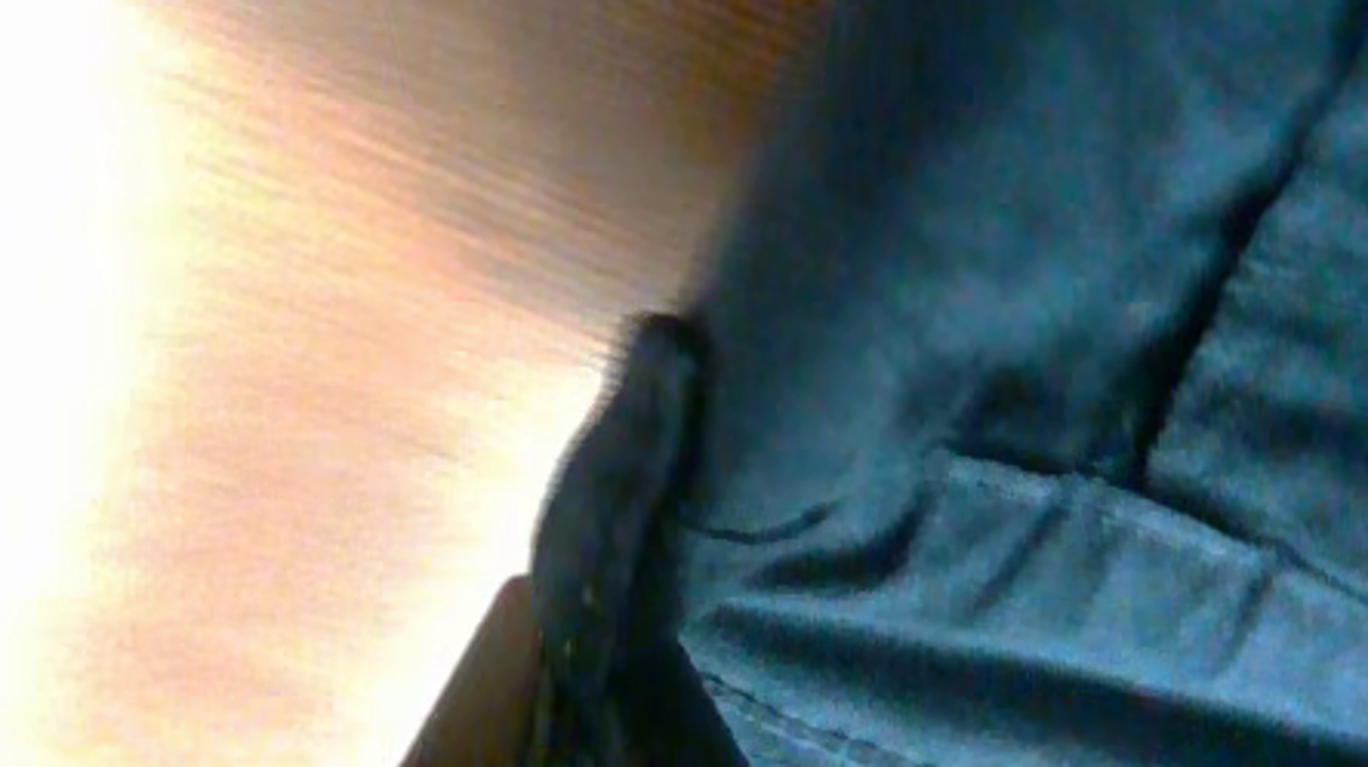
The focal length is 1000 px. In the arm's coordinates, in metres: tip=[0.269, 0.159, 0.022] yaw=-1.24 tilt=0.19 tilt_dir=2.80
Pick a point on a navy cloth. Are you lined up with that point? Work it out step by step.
Navy cloth: pixel (1061, 482)
Where the gripper would land: (605, 381)
Offset right in the picture ≈ 0.059 m
Offset up in the picture ≈ -0.012 m
Picture right, in the arm's axes = (cos(yaw), sin(yaw)) = (cos(-1.24), sin(-1.24)) = (0.325, -0.946)
Picture up, in the arm's axes = (-sin(yaw), cos(yaw)) = (0.946, 0.325)
Move = offset right · picture right + offset up · picture up = 0.059 · (0.325, -0.946) + (-0.012) · (0.946, 0.325) = (0.008, -0.060) m
New position = tip + move = (0.269, 0.159) + (0.008, -0.060) = (0.277, 0.099) m
Length of the move = √(0.008² + (-0.060)²) = 0.061 m
Lined up (within 0.02 m)? 0.061 ≥ 0.02, so no
